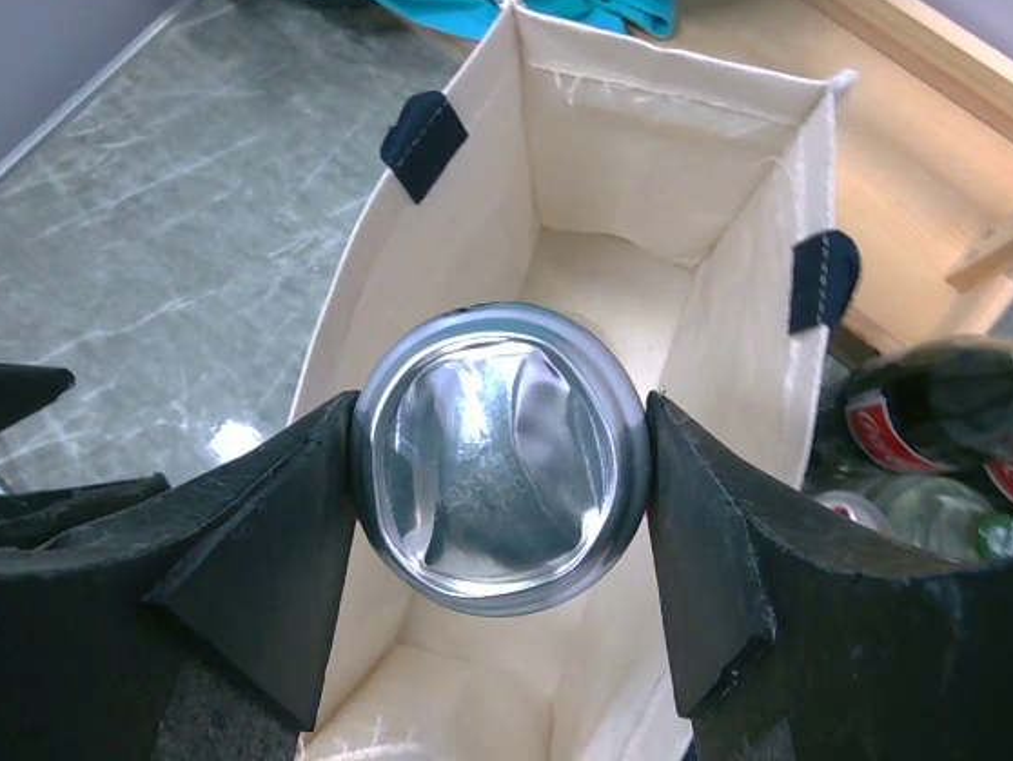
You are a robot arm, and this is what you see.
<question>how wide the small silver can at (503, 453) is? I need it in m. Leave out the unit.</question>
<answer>0.051</answer>
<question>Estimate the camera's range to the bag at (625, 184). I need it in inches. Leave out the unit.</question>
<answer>16.2</answer>
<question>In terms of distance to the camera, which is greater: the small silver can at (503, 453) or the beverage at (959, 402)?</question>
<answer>beverage</answer>
